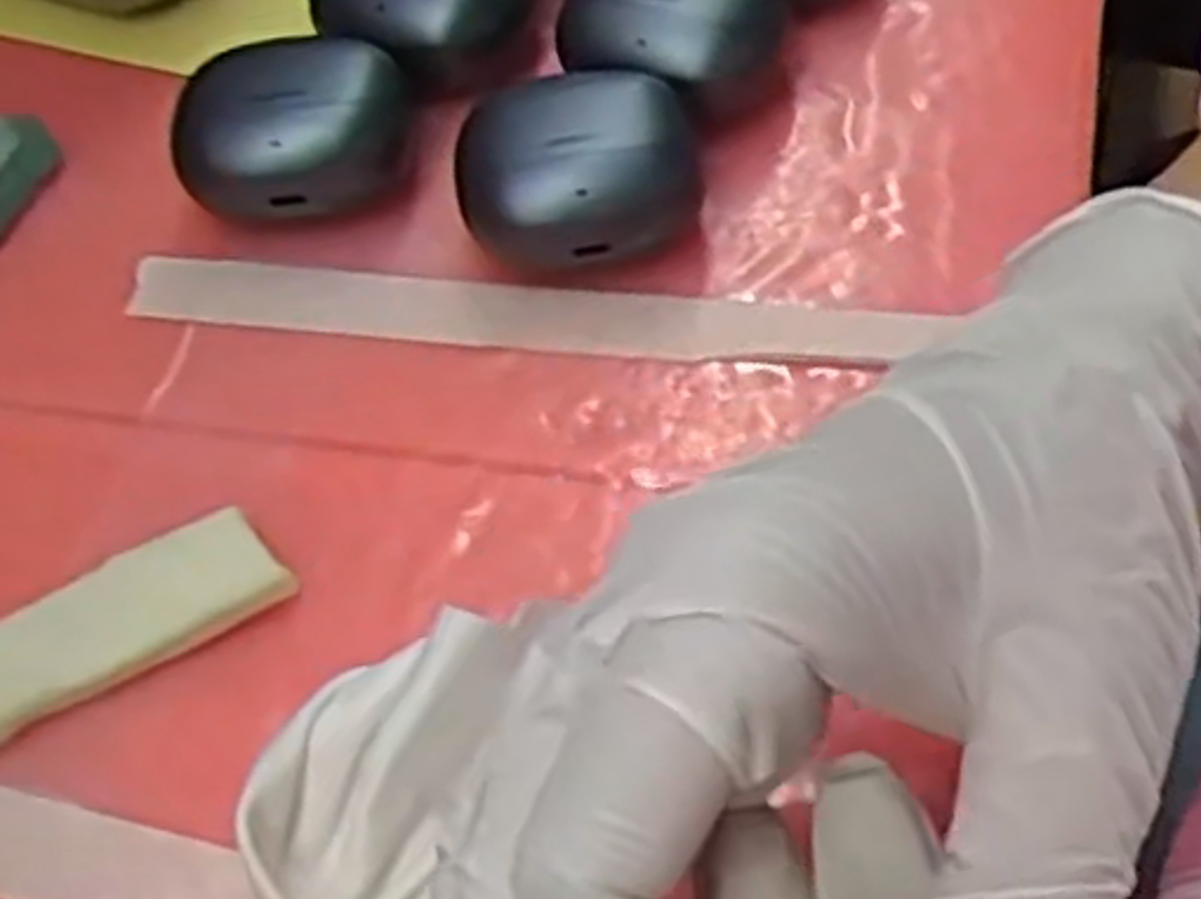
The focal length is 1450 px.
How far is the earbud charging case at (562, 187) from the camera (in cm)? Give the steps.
Endpoints: (453, 173), (701, 173)
Real span ≈ 5.8 cm
Span in the image = 701 - 453 = 248 px
Depth = focal length * real span / span in the image = 1450 * 5.8 / 248 = 33.9 cm
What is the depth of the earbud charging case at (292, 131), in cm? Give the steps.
Endpoints: (169, 131), (413, 131)
Real span ≈ 6.0 cm
Span in the image = 413 - 169 = 244 px
Depth = focal length * real span / span in the image = 1450 * 6.0 / 244 = 35.7 cm
